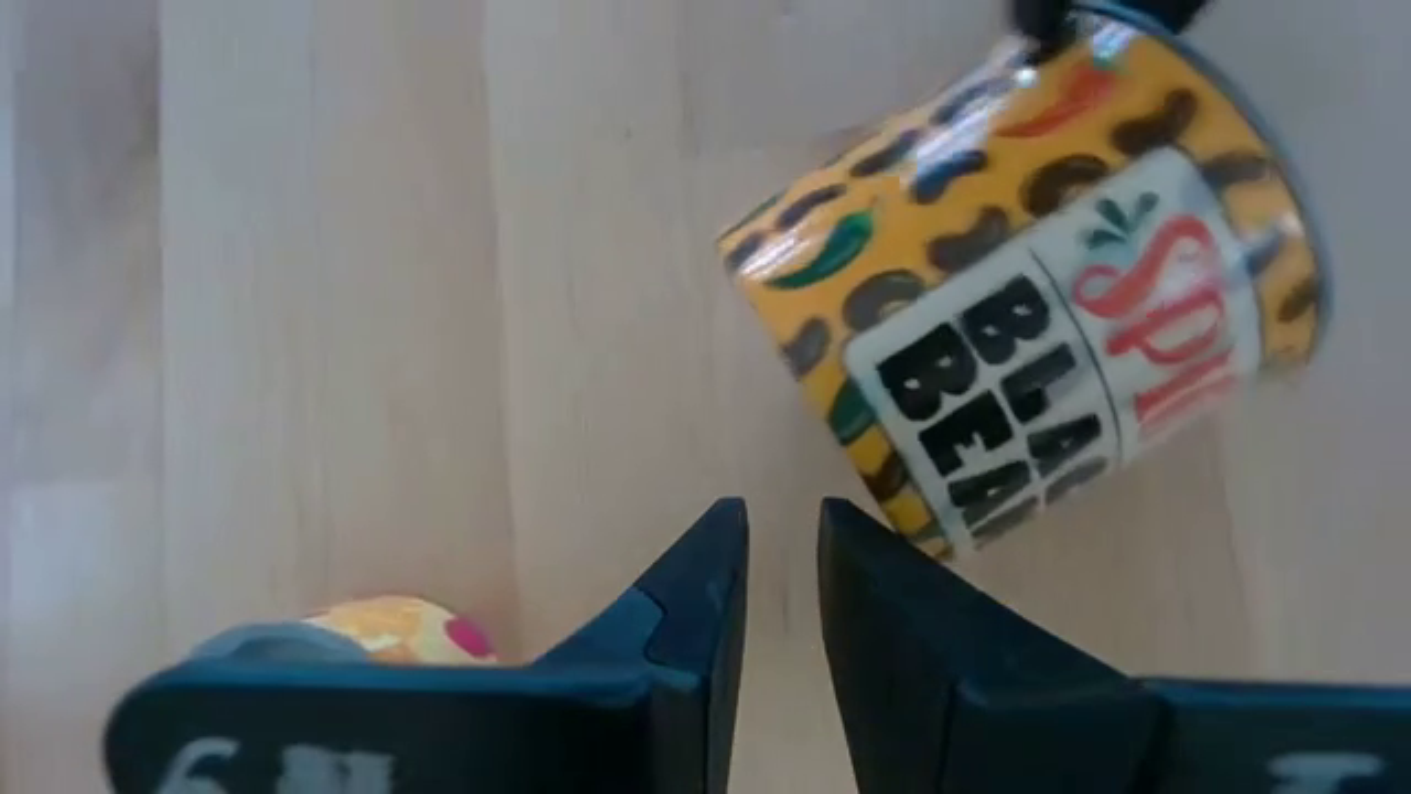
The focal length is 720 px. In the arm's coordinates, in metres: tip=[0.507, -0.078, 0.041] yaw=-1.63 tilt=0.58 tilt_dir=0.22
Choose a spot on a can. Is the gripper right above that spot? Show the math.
Can: at (1030, 276)
Going straight down, the gripper lands at: (793, 533)
Offset right in the image ~ 0.032 m
Offset up in the image ~ 0.026 m
Image right, in the arm's axes = (cos(yaw), sin(yaw)) = (cos(-1.63), sin(-1.63)) = (-0.059, -0.998)
Image up, in the arm's axes = (-sin(yaw), cos(yaw)) = (0.998, -0.059)
Move = offset right * image right + offset up * image up = 0.032 * (-0.059, -0.998) + 0.026 * (0.998, -0.059) = (0.024, -0.033) m
Goal = tip + move = (0.507, -0.078) + (0.024, -0.033) = (0.531, -0.111) m
Distance to move = sqrt(0.024**2 + (-0.033)**2) = 0.041 m
Lined up (within 0.02 m)? 0.041 >= 0.02, so no
